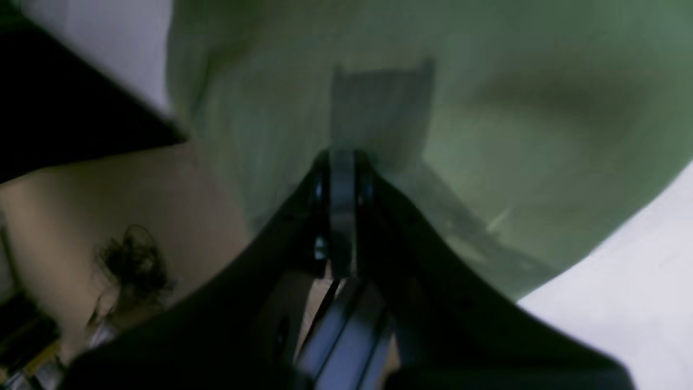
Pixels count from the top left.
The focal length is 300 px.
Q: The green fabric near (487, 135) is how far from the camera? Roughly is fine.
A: I'd estimate 14 centimetres.
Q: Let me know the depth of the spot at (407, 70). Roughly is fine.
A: The camera is 14 centimetres from the spot at (407, 70).
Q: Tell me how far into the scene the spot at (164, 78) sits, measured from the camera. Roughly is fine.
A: The depth is 20 centimetres.
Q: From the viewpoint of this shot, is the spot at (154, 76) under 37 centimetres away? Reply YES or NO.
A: YES
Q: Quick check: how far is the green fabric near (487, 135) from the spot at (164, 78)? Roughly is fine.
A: Around 21 centimetres.
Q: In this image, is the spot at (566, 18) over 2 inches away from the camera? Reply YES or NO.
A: YES
